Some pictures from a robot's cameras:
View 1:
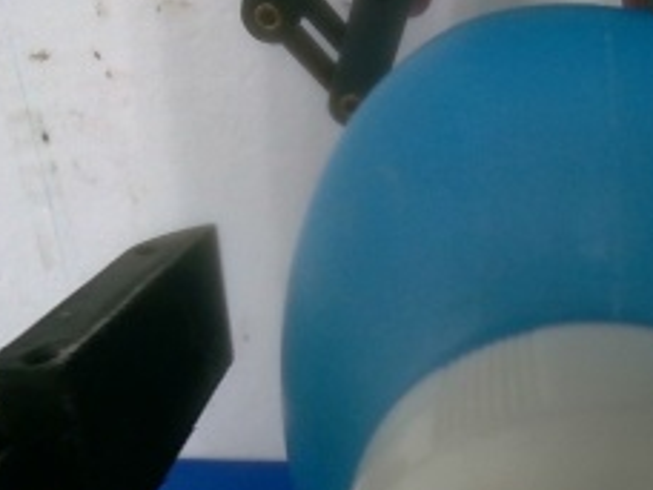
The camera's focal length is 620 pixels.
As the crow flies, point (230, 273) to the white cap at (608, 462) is 24 cm.
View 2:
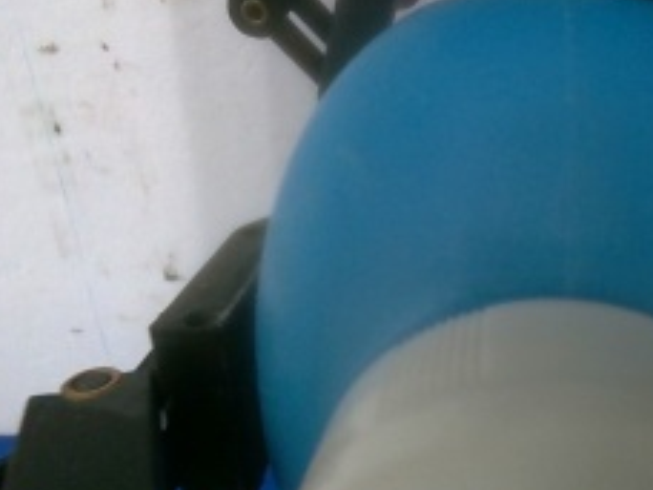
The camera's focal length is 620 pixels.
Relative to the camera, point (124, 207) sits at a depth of 28 cm.
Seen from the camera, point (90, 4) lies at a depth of 26 cm.
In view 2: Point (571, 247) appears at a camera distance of 7 cm.
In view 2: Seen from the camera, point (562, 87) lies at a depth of 7 cm.
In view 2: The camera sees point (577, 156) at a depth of 7 cm.
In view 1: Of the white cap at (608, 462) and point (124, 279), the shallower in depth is the white cap at (608, 462).
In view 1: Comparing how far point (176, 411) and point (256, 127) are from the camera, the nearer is point (176, 411).
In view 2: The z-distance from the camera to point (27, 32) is 27 cm.
